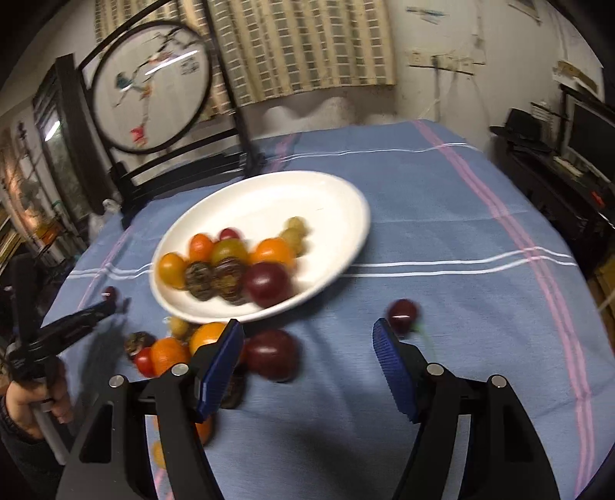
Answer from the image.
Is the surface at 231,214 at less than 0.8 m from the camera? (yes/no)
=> yes
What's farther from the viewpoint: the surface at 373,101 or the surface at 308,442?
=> the surface at 373,101
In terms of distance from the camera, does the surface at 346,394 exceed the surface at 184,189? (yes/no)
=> no
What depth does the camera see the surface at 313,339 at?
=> 0.177 m
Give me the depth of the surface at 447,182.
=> 0.293 m
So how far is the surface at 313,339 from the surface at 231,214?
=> 0.230 m
